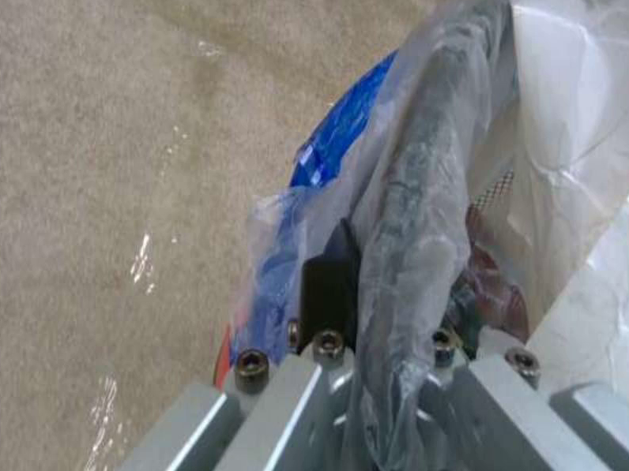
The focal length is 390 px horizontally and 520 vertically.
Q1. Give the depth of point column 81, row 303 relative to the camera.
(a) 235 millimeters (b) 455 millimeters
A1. b

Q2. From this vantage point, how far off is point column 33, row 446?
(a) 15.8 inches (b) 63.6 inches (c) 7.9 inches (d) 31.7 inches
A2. a

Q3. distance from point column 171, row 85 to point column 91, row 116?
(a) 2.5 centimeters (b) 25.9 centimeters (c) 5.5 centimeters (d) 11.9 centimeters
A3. d

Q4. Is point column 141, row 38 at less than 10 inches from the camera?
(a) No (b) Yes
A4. a

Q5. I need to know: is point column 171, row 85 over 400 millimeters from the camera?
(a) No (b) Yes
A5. b

